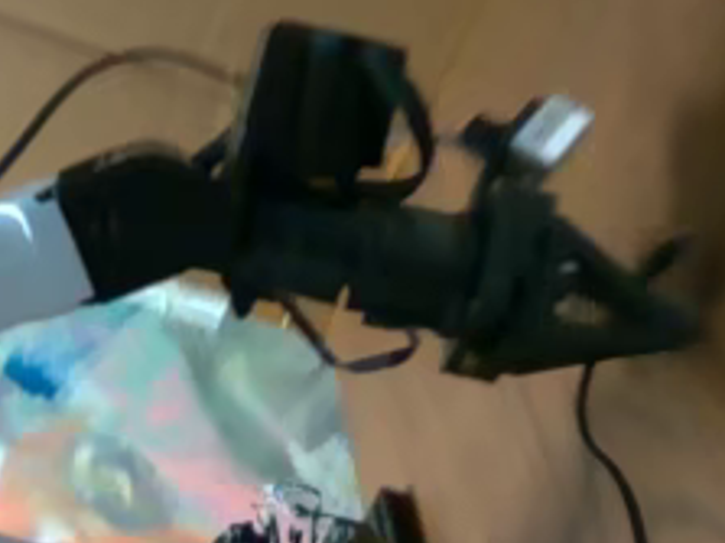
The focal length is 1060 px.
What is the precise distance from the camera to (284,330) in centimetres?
114.1

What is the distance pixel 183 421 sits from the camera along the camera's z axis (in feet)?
3.843

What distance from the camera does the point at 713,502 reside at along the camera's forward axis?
1.484ft

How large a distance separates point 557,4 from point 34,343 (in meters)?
0.648

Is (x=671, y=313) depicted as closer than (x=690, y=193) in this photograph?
Yes

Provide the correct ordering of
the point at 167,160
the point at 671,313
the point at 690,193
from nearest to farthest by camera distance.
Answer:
1. the point at 167,160
2. the point at 671,313
3. the point at 690,193

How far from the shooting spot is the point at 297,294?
491mm

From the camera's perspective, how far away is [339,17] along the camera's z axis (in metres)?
0.978

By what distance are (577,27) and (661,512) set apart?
1.278ft

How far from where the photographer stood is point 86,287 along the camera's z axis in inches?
17.46

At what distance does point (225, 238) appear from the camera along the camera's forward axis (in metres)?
0.462

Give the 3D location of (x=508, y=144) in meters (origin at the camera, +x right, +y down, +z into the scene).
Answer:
(0.068, -0.061, 0.508)

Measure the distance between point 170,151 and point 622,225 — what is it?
0.271 meters

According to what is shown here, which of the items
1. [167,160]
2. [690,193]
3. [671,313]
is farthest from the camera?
[690,193]

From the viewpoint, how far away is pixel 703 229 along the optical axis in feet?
1.717

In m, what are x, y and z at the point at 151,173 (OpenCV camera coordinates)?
(-0.091, -0.042, 0.447)

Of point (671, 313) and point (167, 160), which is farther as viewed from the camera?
point (671, 313)

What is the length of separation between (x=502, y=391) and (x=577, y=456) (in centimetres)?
11.4

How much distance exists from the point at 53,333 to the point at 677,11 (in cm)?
74.0

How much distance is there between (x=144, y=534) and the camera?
122.5cm

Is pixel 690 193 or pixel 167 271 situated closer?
pixel 167 271

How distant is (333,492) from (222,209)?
80.7cm

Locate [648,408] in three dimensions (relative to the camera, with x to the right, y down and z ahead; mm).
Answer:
(135, 65, 520)
